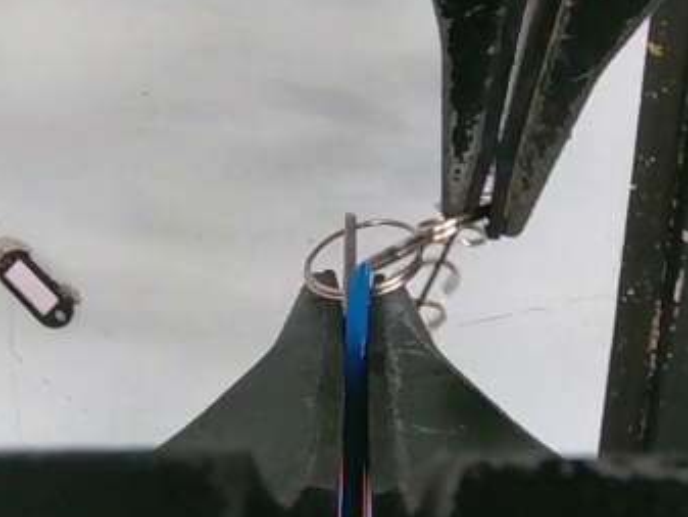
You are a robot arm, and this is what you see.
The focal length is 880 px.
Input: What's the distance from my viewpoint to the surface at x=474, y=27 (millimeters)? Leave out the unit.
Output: 101
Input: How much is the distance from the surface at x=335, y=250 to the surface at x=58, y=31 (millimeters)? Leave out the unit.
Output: 176
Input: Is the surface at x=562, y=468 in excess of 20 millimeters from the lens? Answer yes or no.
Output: Yes
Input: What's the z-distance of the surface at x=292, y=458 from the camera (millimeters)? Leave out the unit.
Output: 78
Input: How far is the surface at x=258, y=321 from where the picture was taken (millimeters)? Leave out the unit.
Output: 453
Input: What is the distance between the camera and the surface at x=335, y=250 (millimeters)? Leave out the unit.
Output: 435
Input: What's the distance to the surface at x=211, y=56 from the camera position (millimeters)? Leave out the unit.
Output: 422
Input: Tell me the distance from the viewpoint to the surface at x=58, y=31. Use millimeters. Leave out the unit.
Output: 433
